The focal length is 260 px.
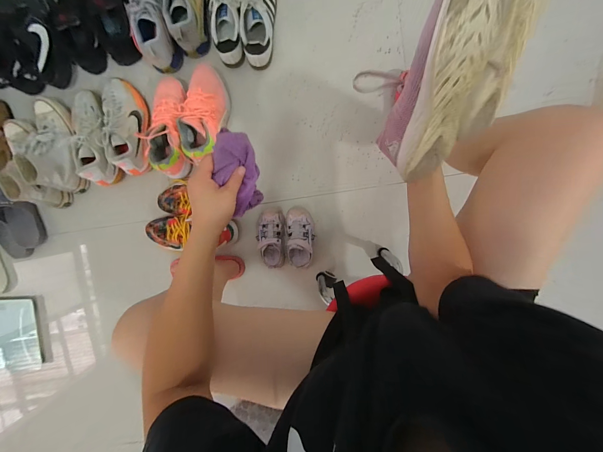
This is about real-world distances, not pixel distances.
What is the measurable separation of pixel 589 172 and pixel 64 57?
1350 millimetres

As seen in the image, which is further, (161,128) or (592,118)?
(161,128)

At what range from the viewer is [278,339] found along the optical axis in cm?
47.0

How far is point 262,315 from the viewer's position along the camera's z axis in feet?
1.610

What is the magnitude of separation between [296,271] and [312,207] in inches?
8.86

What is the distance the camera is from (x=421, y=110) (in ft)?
1.066

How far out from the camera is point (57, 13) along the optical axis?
0.800 metres

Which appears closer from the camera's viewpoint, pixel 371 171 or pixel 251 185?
pixel 251 185

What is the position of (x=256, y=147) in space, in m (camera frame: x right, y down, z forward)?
(-0.148, -0.260, 0.850)

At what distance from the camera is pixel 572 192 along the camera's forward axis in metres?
0.381

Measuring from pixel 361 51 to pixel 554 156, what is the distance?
65.9 centimetres

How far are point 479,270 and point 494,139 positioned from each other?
9.15 inches

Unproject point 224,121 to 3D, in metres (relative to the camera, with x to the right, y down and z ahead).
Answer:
(-0.250, -0.338, 0.836)

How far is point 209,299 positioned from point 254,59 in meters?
0.744

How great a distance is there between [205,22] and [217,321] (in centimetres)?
90.6

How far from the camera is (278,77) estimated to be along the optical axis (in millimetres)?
843

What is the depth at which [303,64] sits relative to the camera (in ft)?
2.730

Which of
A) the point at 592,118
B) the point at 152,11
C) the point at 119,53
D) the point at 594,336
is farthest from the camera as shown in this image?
the point at 119,53

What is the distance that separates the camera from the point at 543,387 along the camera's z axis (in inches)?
8.35

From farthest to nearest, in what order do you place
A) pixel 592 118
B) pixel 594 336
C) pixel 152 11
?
pixel 152 11
pixel 592 118
pixel 594 336

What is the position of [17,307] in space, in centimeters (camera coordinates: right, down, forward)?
(-121.2, 34.9, 109.9)

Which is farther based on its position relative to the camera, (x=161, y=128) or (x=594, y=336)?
(x=161, y=128)

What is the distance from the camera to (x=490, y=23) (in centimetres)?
28.6
